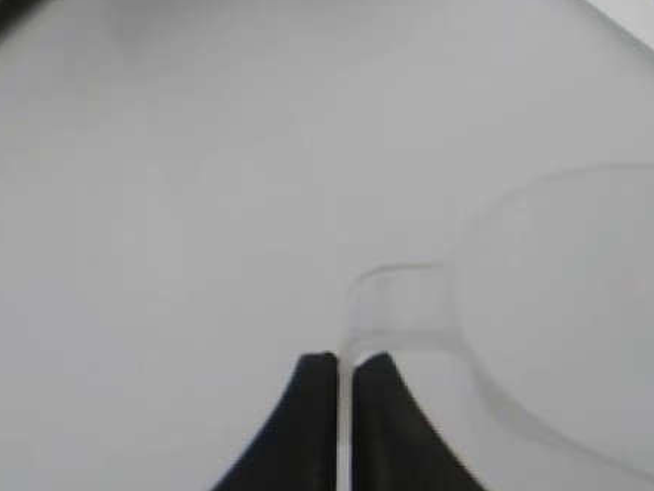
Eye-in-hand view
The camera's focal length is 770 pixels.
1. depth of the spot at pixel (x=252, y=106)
0.664 meters
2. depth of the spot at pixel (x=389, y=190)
0.559 meters
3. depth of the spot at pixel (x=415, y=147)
0.574 meters
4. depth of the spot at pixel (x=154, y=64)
0.747 meters
